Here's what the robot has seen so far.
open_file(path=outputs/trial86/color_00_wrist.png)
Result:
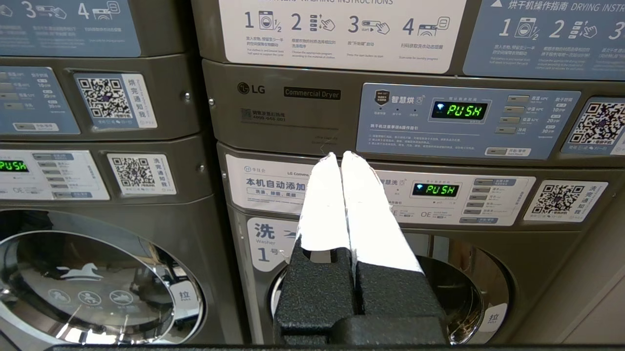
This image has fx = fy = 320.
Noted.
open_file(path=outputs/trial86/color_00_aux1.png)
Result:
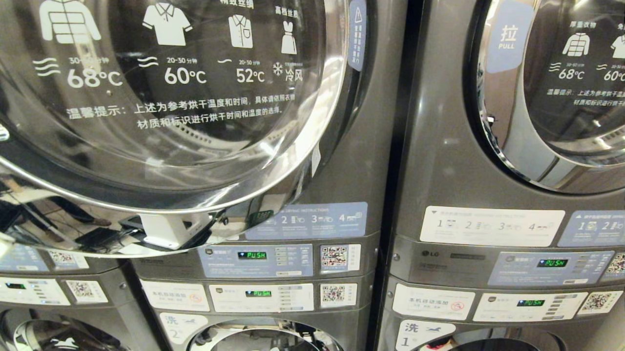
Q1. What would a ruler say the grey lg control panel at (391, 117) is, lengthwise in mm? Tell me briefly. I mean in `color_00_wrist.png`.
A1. 283 mm, roughly.

